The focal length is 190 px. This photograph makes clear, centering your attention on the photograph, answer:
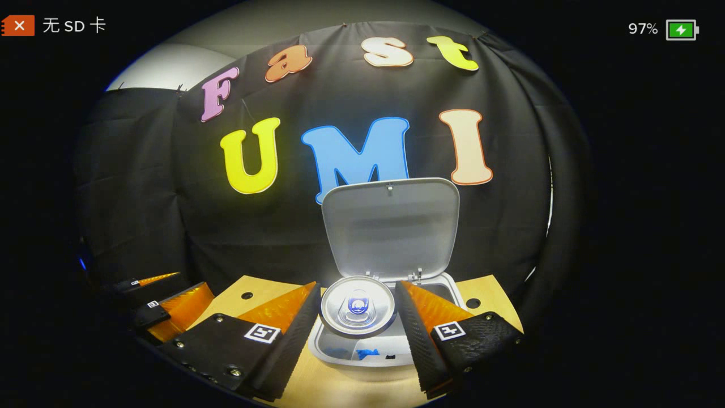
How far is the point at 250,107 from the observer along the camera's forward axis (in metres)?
0.49

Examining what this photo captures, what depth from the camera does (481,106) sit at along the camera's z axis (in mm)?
429

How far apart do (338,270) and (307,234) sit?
1.165 ft

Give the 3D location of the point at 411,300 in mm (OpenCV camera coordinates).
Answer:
(35, 71, 107)

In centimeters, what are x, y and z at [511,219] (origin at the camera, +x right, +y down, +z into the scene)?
(57.0, 4.5, 50.8)

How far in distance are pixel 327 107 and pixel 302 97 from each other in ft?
0.36

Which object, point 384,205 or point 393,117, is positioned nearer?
point 384,205

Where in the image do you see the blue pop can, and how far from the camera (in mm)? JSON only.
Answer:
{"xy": [358, 305], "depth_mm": 108}

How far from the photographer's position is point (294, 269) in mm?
636

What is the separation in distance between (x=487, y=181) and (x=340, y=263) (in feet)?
1.84

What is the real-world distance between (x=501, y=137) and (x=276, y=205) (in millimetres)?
850

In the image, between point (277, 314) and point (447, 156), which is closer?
point (277, 314)

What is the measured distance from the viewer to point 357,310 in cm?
10.5

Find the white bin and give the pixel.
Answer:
(346, 362)

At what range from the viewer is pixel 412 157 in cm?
51.9

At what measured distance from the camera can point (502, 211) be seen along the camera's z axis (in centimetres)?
51.5

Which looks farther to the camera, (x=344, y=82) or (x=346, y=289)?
(x=344, y=82)

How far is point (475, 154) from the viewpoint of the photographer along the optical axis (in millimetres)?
488

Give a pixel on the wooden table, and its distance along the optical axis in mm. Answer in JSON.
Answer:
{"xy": [255, 294], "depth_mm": 533}

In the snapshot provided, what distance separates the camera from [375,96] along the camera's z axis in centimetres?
47.7
